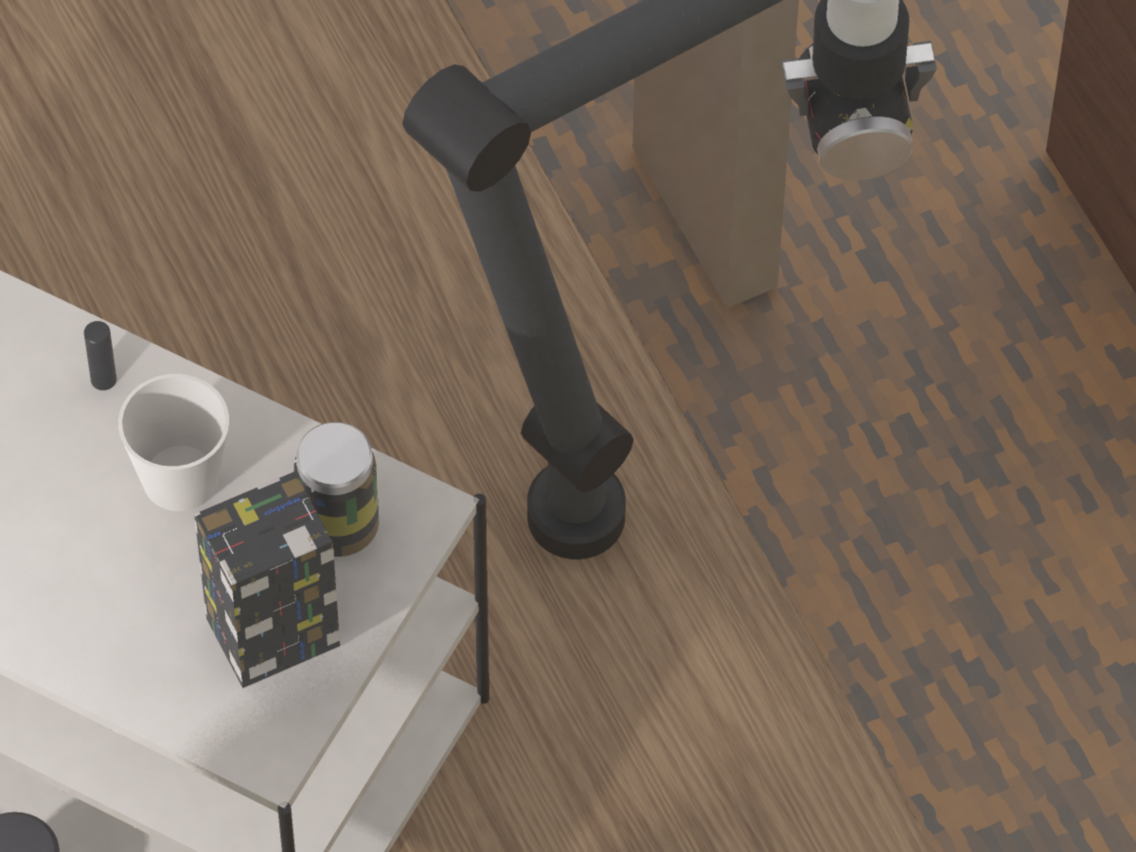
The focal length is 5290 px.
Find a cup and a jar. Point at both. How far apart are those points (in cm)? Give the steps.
Cup: pixel (175, 438), depth ~ 407.9 cm
Jar: pixel (341, 484), depth ~ 394.8 cm
Difference across the image ~ 13.8 cm
Depth difference = 407.9 - 394.8 = 13.1 cm
Straight-line distance = sqrt(difference across the image**2 + depth difference**2) = sqrt(13.8**2 + 13.1**2) = 19.0 cm
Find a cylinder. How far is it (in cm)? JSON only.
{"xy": [99, 355], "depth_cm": 406.8}
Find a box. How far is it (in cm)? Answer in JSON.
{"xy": [268, 578], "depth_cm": 386.1}
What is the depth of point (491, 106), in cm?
376.2
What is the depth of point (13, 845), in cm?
417.1
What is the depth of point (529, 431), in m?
4.315
